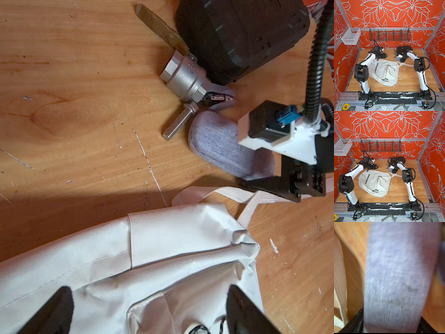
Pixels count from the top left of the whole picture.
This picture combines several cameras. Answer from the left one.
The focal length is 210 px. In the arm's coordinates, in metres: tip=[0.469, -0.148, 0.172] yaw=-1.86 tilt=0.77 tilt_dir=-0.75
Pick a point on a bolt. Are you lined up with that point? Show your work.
Bolt: at (178, 124)
Spot straight below the gripper: (99, 261)
Error right in the image ≈ 0.106 m
Error up in the image ≈ 0.158 m
Image right, in the arm's axes = (cos(yaw), sin(yaw)) = (cos(-1.86), sin(-1.86)) = (-0.285, -0.958)
Image up, in the arm's axes = (-sin(yaw), cos(yaw)) = (0.958, -0.285)
Move = error right · image right + error up · image up = 0.106 · (-0.285, -0.958) + 0.158 · (0.958, -0.285) = (0.121, -0.147) m
Goal = tip + move = (0.469, -0.148) + (0.121, -0.147) = (0.590, -0.295) m
Distance to move = √(0.121² + (-0.147)²) = 0.190 m
Lined up (within 0.02 m)? 0.190 ≥ 0.02, so no
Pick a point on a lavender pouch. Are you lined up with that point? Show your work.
Lavender pouch: at (216, 144)
Spot straight below the gripper: (99, 261)
Error right in the image ≈ 0.157 m
Error up in the image ≈ 0.131 m
Image right, in the arm's axes = (cos(yaw), sin(yaw)) = (cos(-1.86), sin(-1.86)) = (-0.285, -0.958)
Image up, in the arm's axes = (-sin(yaw), cos(yaw)) = (0.958, -0.285)
Move = error right · image right + error up · image up = 0.157 · (-0.285, -0.958) + 0.131 · (0.958, -0.285) = (0.081, -0.188) m
Goal = tip + move = (0.469, -0.148) + (0.081, -0.188) = (0.550, -0.336) m
Distance to move = √(0.081² + (-0.188)²) = 0.205 m
Lined up (within 0.02 m)? 0.205 ≥ 0.02, so no
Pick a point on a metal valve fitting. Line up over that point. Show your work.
Metal valve fitting: at (183, 80)
Spot straight below the gripper: (99, 261)
Error right in the image ≈ 0.103 m
Error up in the image ≈ 0.205 m
Image right, in the arm's axes = (cos(yaw), sin(yaw)) = (cos(-1.86), sin(-1.86)) = (-0.285, -0.958)
Image up, in the arm's axes = (-sin(yaw), cos(yaw)) = (0.958, -0.285)
Move = error right · image right + error up · image up = 0.103 · (-0.285, -0.958) + 0.205 · (0.958, -0.285) = (0.167, -0.157) m
Goal = tip + move = (0.469, -0.148) + (0.167, -0.157) = (0.636, -0.305) m
Distance to move = √(0.167² + (-0.157)²) = 0.229 m
Lined up before moving (within 0.02 m)? 0.229 ≥ 0.02, so no
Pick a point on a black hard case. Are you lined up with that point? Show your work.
Black hard case: at (241, 34)
Spot straight below the gripper: (99, 261)
Error right in the image ≈ 0.177 m
Error up in the image ≈ 0.270 m
Image right, in the arm's axes = (cos(yaw), sin(yaw)) = (cos(-1.86), sin(-1.86)) = (-0.285, -0.958)
Image up, in the arm's axes = (-sin(yaw), cos(yaw)) = (0.958, -0.285)
Move = error right · image right + error up · image up = 0.177 · (-0.285, -0.958) + 0.270 · (0.958, -0.285) = (0.208, -0.247) m
Goal = tip + move = (0.469, -0.148) + (0.208, -0.247) = (0.677, -0.395) m
Distance to move = √(0.208² + (-0.247)²) = 0.323 m
Lined up (within 0.02 m)? 0.323 ≥ 0.02, so no
